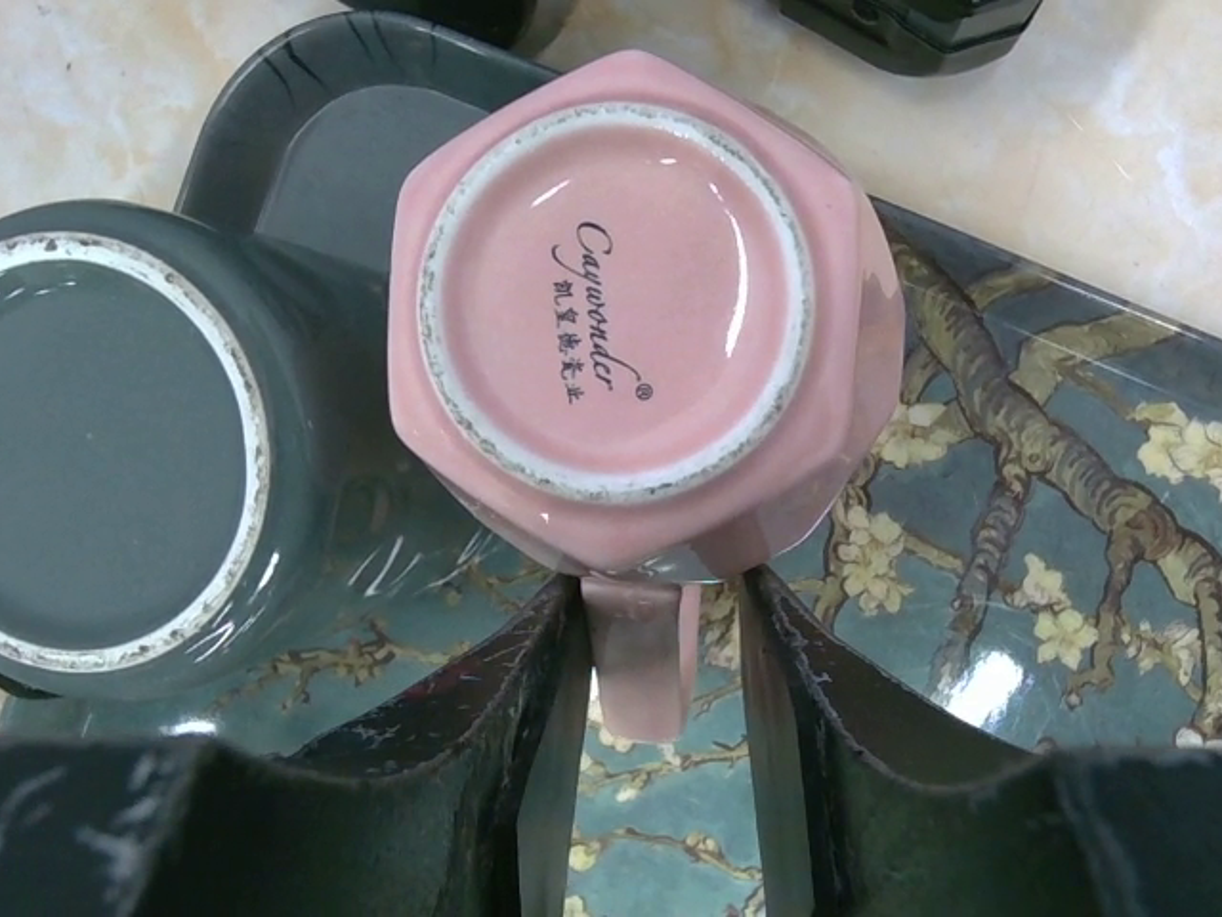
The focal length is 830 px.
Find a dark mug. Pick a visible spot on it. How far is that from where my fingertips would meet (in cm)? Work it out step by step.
Where the fingertips would meet: pixel (665, 578), depth ≈ 14.9 cm
Dark mug: pixel (155, 491), depth ≈ 13.1 cm
Forward = object depth - fingertip depth = 13.1 - 14.9 = -1.8 cm
Right of the fingertips ≈ -8.1 cm
Down from the fingertips ≈ -1.6 cm
Distance = √(forward² + right² + down²) = √((-1.8)² + (-8.1)² + (-1.6)²) = 8.5 cm
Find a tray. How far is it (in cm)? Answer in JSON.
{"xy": [1150, 545], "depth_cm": 20.0}
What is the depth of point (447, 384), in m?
0.091
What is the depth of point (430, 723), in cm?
7.8
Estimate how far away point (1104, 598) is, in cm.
20.2
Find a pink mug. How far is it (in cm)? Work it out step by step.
Pixel: (650, 319)
Edges: (491, 117), (795, 543)
Size in pixels = √((795 - 491)² + (543 - 117)²) = 523 px
Physical size ≈ 6.3 cm
Depth = focal length · physical size / size in pixels = 830 · 6.3 / 523 = 10.0 cm
